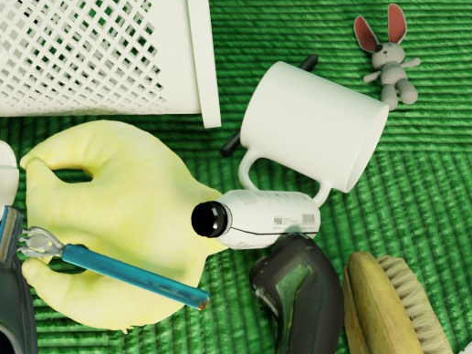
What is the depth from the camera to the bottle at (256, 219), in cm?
58.3
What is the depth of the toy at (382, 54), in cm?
73.9
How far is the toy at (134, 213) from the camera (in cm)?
59.9
